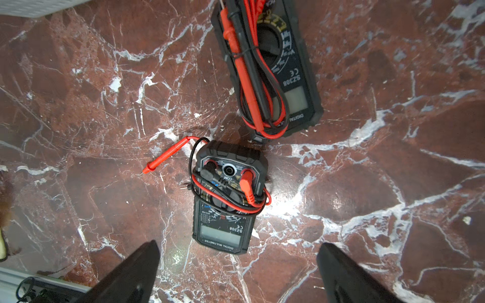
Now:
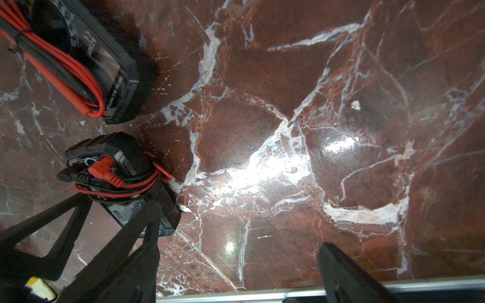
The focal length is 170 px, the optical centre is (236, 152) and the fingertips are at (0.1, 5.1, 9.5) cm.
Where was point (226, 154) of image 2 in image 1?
[330, 206]
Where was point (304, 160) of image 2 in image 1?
[400, 240]
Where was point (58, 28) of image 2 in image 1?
[271, 53]
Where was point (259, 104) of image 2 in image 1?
[387, 182]
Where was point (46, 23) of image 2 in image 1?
[263, 44]
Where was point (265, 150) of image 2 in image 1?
[370, 218]
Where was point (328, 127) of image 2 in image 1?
[435, 225]
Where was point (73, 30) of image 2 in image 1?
[284, 61]
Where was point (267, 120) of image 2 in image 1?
[387, 197]
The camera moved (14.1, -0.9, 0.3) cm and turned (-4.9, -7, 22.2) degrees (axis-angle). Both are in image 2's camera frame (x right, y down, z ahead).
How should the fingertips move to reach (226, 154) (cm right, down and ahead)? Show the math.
Match in image 1: (330, 206)
Lens distortion: small
Without the rotation = (330, 206) rotated by (4.9, 7, -22.2) degrees = (369, 149)
Disparity in x = 369 - 226 = 143 px
Pixels from centre = 369 - 236 = 133 px
Depth = (focal length * move right - pixels from centre * move ahead) / disparity = (170 * 14.1 - 133 * 0.3) / 143 = (2397 - 39.9) / 143 = 2357.1 / 143 = 16.5 cm
Right of the camera = (x - centre x) * depth / focal length = (226 - 236) * 16.5 / 170 = -1.0 cm
Down from the camera = (y - centre y) * depth / focal length = (154 - 152) * 16.5 / 170 = 0.2 cm
Offset = (right, down, depth) - fingertips = (-1.0, 0.2, 16.5) - (0.1, 5.1, 9.5) = (-1.1, -4.9, 7.0) cm
Would the fingertips close on that exact spot? no
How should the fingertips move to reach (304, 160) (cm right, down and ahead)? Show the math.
Match in image 1: (400, 240)
Lens distortion: small
Without the rotation = (400, 240) rotated by (4.9, 7, -22.2) degrees = (463, 154)
Disparity in x = 463 - 304 = 159 px
Pixels from centre = 463 - 236 = 227 px
Depth = (focal length * move right - pixels from centre * move ahead) / disparity = (170 * 14.1 - 227 * 0.3) / 159 = (2397 - 68.1) / 159 = 2328.9 / 159 = 14.6 cm
Right of the camera = (x - centre x) * depth / focal length = (304 - 236) * 14.6 / 170 = 5.8 cm
Down from the camera = (y - centre y) * depth / focal length = (160 - 152) * 14.6 / 170 = 0.7 cm
Offset = (right, down, depth) - fingertips = (5.8, 0.7, 14.6) - (0.1, 5.1, 9.5) = (5.7, -4.4, 5.1) cm
Would the fingertips close on that exact spot? no
